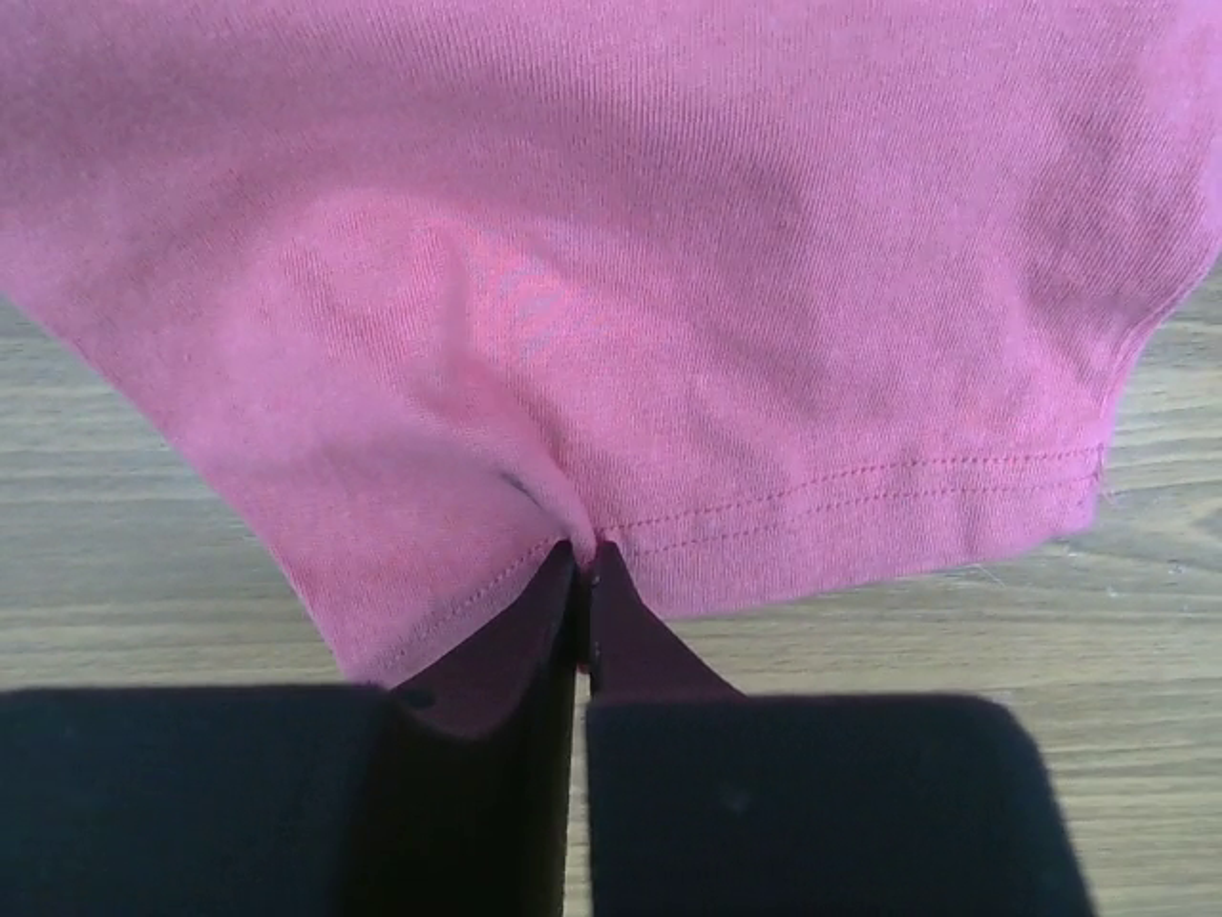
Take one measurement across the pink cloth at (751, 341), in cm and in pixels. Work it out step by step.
Real size ≈ 19.6 cm
Endpoints: (67, 341), (1142, 341)
Apparent size = 1142 - 67 = 1075 px
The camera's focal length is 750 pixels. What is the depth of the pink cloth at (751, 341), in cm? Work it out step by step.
Distance = focal length × real size / apparent size = 750 × 19.6 / 1075 = 13.7 cm
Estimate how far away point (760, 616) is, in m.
0.164
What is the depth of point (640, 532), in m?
0.151
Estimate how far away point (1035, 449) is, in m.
0.150
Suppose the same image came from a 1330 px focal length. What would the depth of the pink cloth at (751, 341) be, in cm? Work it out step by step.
Distance = focal length × real size / apparent size = 1330 × 19.6 / 1075 = 24.2 cm
